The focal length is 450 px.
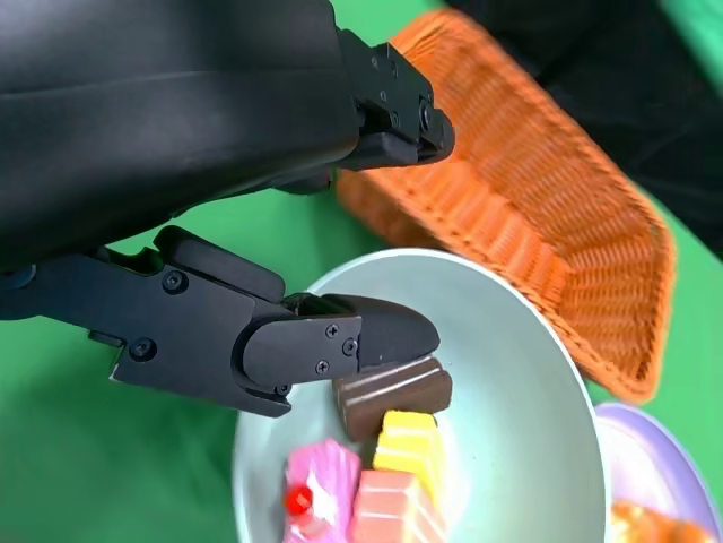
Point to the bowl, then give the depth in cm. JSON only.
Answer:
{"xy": [531, 407], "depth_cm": 28.0}

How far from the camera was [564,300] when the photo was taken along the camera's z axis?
40.2 centimetres

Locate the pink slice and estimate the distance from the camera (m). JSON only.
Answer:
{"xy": [390, 510], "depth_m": 0.210}

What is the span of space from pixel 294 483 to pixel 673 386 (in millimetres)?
413

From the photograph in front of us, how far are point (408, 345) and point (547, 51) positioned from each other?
0.789 metres

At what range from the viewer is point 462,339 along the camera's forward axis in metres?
0.291

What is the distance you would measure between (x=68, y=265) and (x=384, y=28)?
0.435 m

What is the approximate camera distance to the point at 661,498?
36.9cm

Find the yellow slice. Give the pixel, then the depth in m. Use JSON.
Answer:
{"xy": [411, 448], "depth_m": 0.229}

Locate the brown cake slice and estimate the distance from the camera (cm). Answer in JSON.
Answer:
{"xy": [390, 397], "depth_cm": 24.9}

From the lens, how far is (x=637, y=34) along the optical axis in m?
0.696

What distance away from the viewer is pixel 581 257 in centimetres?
42.0

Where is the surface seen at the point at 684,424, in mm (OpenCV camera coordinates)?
(308, 149, 428)

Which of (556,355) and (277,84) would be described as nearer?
(277,84)

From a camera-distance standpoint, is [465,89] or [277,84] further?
[465,89]

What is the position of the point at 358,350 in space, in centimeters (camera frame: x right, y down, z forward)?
(-0.3, 2.4, 13.8)

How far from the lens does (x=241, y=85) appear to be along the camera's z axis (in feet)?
0.246

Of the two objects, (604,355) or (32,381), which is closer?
(32,381)

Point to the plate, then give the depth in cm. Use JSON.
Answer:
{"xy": [656, 464], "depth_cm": 37.5}

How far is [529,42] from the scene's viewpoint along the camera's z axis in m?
0.766

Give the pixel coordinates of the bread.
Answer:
(656, 527)

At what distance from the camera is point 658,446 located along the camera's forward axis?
1.227 feet
